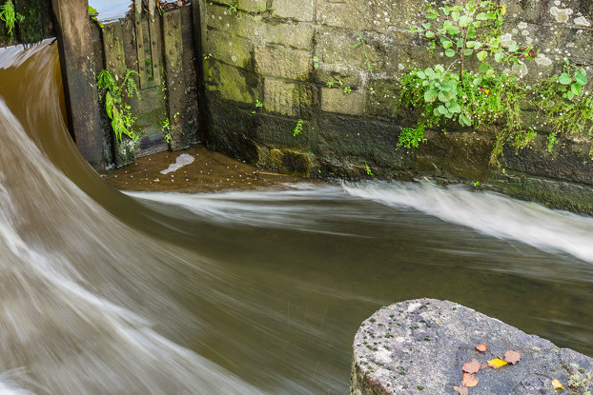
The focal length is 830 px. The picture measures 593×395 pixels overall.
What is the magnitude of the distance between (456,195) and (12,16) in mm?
3297

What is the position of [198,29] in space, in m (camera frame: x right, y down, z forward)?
(-0.77, -1.32, 6.45)

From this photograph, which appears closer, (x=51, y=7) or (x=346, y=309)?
(x=346, y=309)

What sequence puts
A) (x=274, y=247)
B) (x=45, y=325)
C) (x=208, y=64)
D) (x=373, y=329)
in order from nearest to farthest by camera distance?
1. (x=373, y=329)
2. (x=45, y=325)
3. (x=274, y=247)
4. (x=208, y=64)

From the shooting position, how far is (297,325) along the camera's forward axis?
4.63 m

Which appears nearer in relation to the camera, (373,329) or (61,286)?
(373,329)

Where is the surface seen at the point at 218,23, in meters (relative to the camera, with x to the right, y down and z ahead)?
(-0.59, -1.32, 6.21)

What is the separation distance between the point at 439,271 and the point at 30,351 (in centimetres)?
246

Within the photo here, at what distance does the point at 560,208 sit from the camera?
561cm

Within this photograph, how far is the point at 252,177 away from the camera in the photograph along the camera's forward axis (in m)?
6.35

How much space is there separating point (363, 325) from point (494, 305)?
234cm

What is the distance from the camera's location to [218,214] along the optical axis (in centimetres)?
582

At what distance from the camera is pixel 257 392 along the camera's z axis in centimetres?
415

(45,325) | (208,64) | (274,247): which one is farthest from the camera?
(208,64)

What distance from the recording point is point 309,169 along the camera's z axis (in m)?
6.26

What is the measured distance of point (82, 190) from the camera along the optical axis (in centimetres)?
558

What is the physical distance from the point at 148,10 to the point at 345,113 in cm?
169

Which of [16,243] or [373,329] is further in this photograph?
[16,243]

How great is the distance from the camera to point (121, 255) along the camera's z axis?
16.7 ft

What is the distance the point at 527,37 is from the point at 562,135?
0.68 metres

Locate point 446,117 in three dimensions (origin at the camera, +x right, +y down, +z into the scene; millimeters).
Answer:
(1007, -540, 5669)

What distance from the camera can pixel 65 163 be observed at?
18.8 feet

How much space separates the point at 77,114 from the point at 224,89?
1.16m
